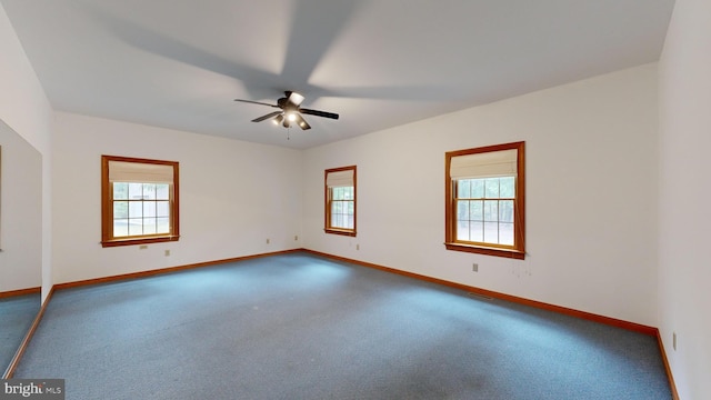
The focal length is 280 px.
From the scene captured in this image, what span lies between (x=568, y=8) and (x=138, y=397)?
403 cm

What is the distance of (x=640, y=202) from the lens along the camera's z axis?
287 cm

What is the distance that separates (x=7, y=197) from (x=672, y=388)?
17.8ft

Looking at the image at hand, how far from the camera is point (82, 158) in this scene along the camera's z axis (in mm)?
4465

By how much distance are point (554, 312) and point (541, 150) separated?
77.2 inches

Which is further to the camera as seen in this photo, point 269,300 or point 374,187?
point 374,187

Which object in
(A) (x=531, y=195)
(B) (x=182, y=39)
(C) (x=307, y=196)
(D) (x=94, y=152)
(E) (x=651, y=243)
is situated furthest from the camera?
(C) (x=307, y=196)

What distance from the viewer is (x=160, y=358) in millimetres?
2418

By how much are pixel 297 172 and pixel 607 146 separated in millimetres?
6049

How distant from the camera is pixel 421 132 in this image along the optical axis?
4.79 m

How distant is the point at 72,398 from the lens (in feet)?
6.28

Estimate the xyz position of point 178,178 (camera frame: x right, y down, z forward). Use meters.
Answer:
(-3.39, -0.41, 5.39)

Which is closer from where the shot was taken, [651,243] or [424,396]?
[424,396]

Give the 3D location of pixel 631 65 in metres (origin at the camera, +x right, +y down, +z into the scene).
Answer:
(2.78, -1.36, 2.83)

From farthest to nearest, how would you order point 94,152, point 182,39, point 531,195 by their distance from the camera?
point 94,152 > point 531,195 > point 182,39

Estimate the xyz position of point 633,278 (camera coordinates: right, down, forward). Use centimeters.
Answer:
(287, 81, 290)

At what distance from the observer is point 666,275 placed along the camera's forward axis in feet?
7.80

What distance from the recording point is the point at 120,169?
15.7 ft

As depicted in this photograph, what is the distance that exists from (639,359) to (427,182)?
3095 mm

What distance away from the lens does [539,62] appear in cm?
277

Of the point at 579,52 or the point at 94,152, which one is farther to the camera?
the point at 94,152

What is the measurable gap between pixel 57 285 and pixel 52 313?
133 centimetres

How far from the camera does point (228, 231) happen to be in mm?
6109
